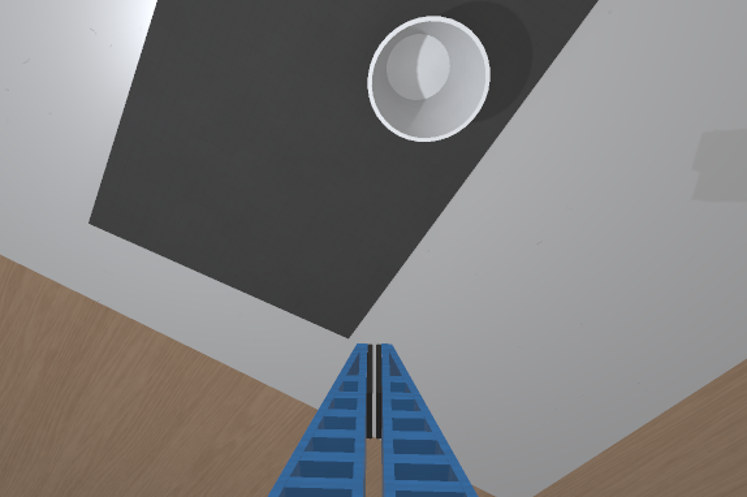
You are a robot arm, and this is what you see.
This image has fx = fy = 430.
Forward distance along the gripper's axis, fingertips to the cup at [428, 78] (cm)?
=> Approximately 29.6 centimeters.
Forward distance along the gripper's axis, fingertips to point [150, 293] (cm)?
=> Approximately 31.0 centimeters.
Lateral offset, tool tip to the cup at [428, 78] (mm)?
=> 46 millimeters right, roughly.
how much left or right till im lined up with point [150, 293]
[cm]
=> Just about 25.7 centimeters left.
